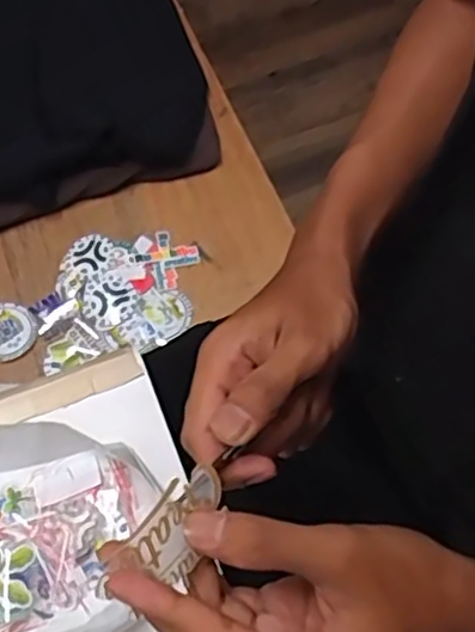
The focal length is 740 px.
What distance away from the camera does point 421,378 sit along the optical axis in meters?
0.473

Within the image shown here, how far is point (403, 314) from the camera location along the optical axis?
47.5cm

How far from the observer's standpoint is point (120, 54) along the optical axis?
90.7 cm

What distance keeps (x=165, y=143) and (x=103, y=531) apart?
0.450 meters

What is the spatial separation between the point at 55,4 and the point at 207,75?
0.237 meters

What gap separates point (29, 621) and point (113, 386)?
175mm

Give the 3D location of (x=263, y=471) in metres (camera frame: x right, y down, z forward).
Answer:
(0.012, 0.070, 0.340)

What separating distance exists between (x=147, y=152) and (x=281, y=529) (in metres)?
0.583

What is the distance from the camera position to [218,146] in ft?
2.749

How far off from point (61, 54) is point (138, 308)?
37.2cm

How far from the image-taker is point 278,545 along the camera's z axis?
0.988 ft

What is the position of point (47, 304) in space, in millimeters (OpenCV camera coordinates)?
(-202, -13, 773)

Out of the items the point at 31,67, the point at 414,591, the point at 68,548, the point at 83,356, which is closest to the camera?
the point at 414,591

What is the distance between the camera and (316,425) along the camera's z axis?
0.389 metres

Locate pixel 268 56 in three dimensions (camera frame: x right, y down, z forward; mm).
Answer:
(77, -654, 1842)

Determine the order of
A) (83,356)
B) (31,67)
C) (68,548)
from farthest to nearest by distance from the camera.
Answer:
(31,67) → (83,356) → (68,548)

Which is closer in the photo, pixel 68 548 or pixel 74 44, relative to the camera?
pixel 68 548

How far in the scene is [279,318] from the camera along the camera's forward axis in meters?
0.366

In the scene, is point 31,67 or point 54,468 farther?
point 31,67

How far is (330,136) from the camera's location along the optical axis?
69.45 inches

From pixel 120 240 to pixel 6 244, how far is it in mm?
125

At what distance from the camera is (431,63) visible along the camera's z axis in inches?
17.64

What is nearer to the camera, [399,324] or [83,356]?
[399,324]
